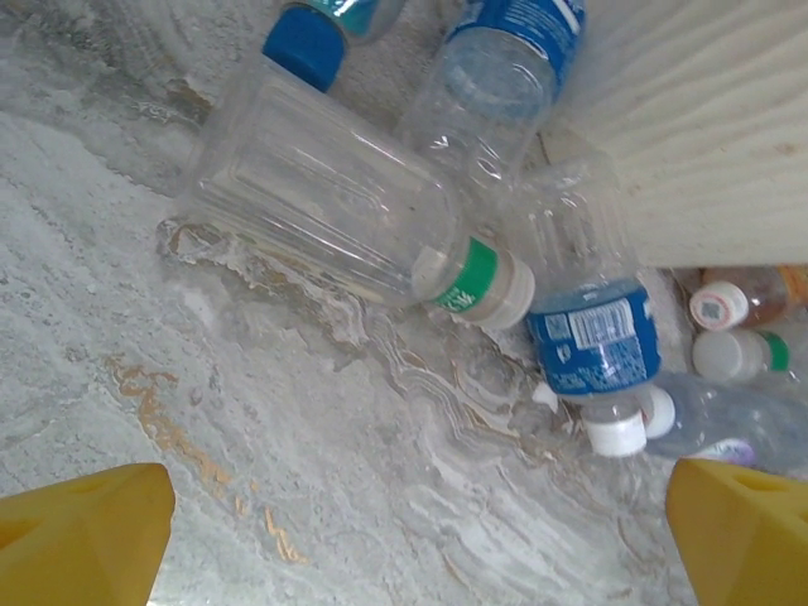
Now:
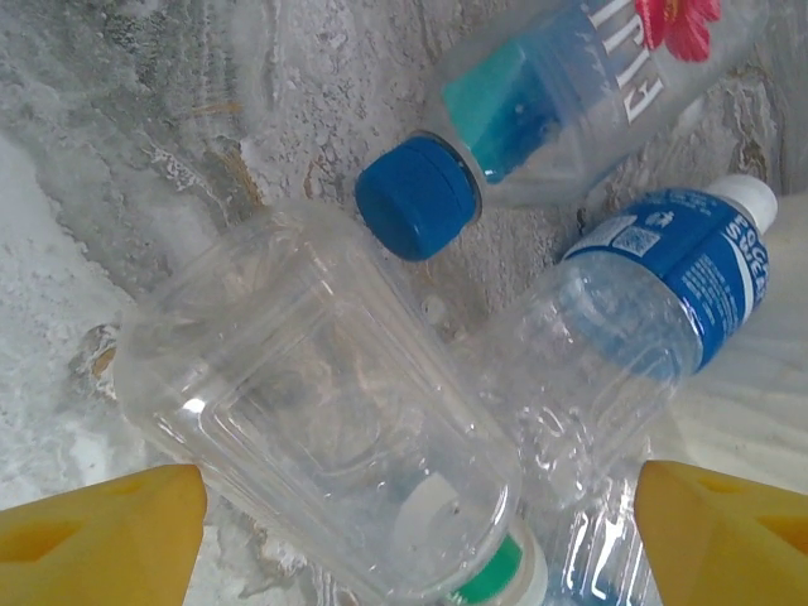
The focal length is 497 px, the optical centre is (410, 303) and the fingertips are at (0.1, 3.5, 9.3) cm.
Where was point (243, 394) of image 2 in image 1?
[240, 154]
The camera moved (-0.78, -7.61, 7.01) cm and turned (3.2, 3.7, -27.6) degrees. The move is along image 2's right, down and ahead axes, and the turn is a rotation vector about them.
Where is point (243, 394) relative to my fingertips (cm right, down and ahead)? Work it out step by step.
In image 1: (240, 154)
Lens distortion: small
Without the rotation = (240, 154) rotated by (-3.2, -3.7, 27.6) degrees = (291, 111)
Shift in y = 111 - 394 = -283 px
Pixels from centre = 111 - 303 = -192 px
Depth = (focal length × move down - pixels from centre × move ahead) / shift = (497 × (-7.61) - (-192) × 7.01) / (-283) = (-3782.17 - (-1345.92)) / (-283) = -2436.25 / (-283) = 8.6 cm
Right of the camera = (x - centre x) × depth / focal length = (243 - 410) × 8.6 / 497 = -2.9 cm
Down from the camera = (y - centre y) × depth / focal length = (394 - 303) × 8.6 / 497 = 1.6 cm
Offset = (right, down, depth) - fingertips = (-2.9, 1.6, 8.6) - (0.1, 3.5, 9.3) = (-3.0, -1.9, -0.7) cm
Between the fingers? no
